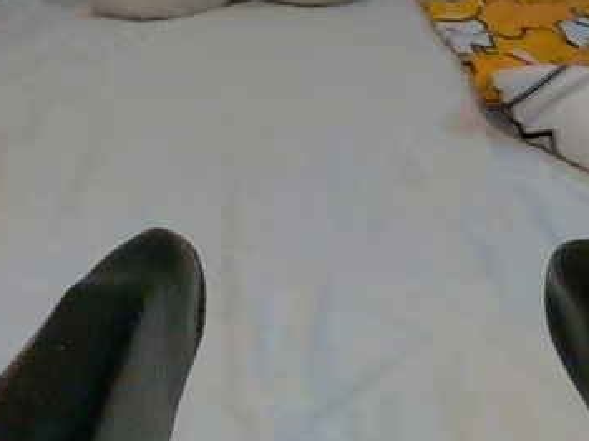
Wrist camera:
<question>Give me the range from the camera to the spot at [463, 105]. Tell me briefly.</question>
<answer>Looks like 667 mm.</answer>
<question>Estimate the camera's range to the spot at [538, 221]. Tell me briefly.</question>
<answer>The depth is 465 mm.</answer>
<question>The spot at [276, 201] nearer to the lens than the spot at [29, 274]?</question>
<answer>No.</answer>
